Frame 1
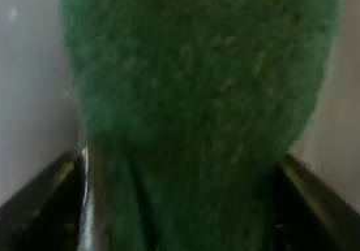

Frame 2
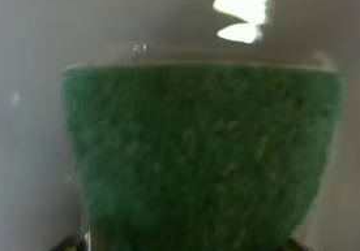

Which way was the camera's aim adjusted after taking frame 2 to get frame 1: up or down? down
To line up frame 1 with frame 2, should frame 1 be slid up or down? down
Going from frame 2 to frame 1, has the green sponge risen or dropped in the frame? risen
